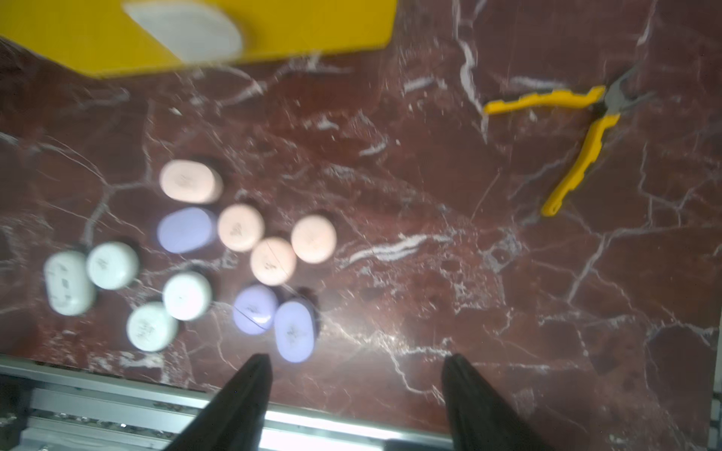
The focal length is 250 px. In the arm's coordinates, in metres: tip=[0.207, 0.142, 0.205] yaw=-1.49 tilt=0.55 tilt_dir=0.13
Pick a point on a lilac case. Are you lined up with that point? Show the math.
Lilac case: at (186, 229)
Where the gripper would land: (360, 285)
Error right in the image ≈ -0.187 m
Error up in the image ≈ 0.056 m
Image right, in the arm's axes = (cos(yaw), sin(yaw)) = (cos(-1.49), sin(-1.49)) = (0.081, -0.997)
Image up, in the arm's axes = (-sin(yaw), cos(yaw)) = (0.997, 0.081)
Move = error right × image right + error up × image up = -0.187 × (0.081, -0.997) + 0.056 × (0.997, 0.081) = (0.041, 0.191) m
Goal = tip + move = (0.207, 0.142) + (0.041, 0.191) = (0.248, 0.333) m
Length of the move = √(0.041² + 0.191²) = 0.195 m
Lined up (within 0.02 m)? 0.195 ≥ 0.02, so no
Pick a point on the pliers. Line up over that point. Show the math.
Pliers: at (607, 97)
Where the gripper would land: (360, 285)
Error right in the image ≈ 0.263 m
Error up in the image ≈ 0.191 m
Image right, in the arm's axes = (cos(yaw), sin(yaw)) = (cos(-1.49), sin(-1.49)) = (0.081, -0.997)
Image up, in the arm's axes = (-sin(yaw), cos(yaw)) = (0.997, 0.081)
Move = error right × image right + error up × image up = 0.263 × (0.081, -0.997) + 0.191 × (0.997, 0.081) = (0.212, -0.247) m
Goal = tip + move = (0.207, 0.142) + (0.212, -0.247) = (0.419, -0.105) m
Length of the move = √(0.212² + (-0.247)²) = 0.326 m
Lined up before moving (within 0.02 m)? 0.326 ≥ 0.02, so no
